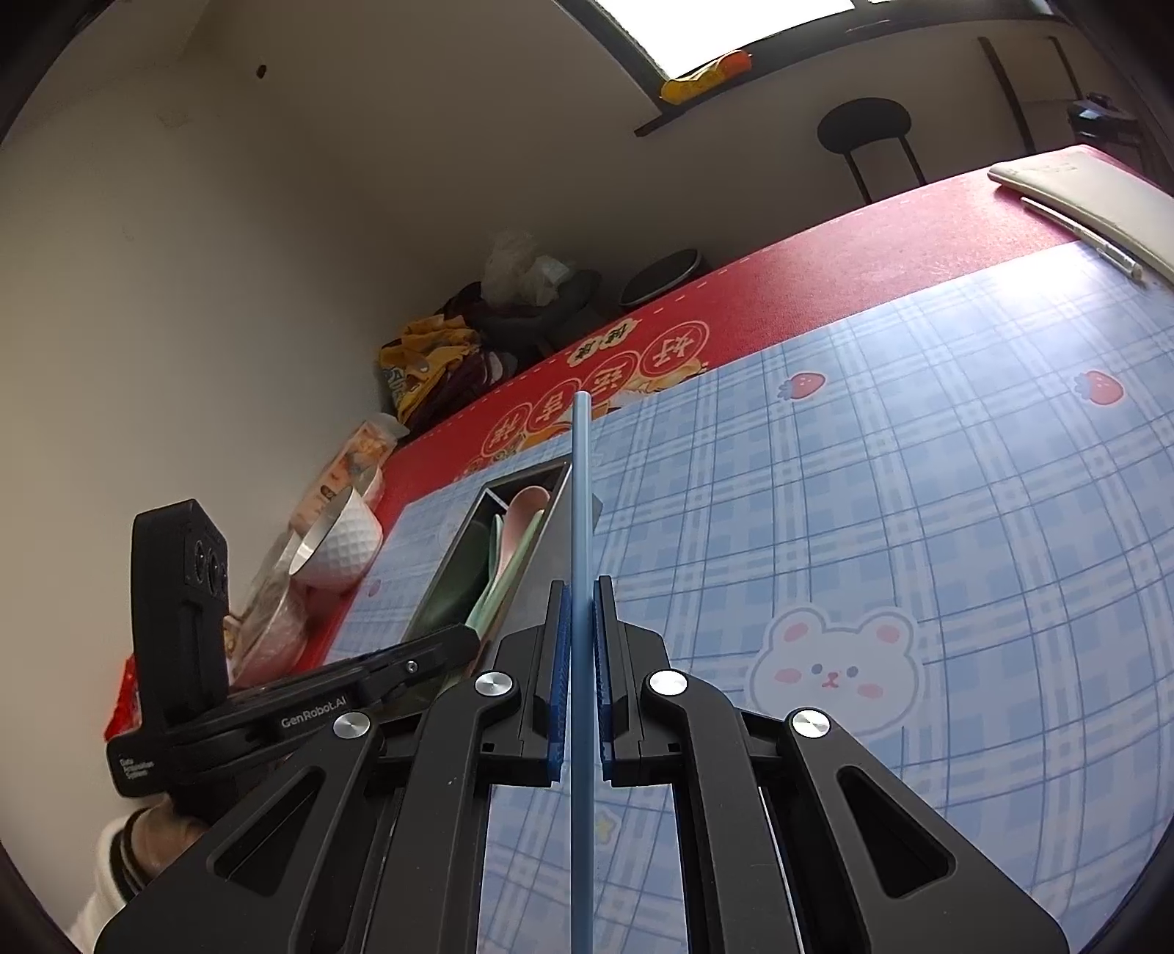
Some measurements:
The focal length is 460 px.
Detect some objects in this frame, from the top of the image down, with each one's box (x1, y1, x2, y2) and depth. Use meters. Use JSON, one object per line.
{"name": "clear plastic bag", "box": [481, 229, 572, 308], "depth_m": 1.011}
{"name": "black round object", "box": [619, 249, 709, 312], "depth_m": 0.979}
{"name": "yellow cloth", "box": [379, 315, 479, 425], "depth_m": 1.036}
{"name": "pink spoon", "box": [490, 486, 550, 588], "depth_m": 0.283}
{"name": "white textured bowl", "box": [289, 487, 382, 592], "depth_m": 0.482}

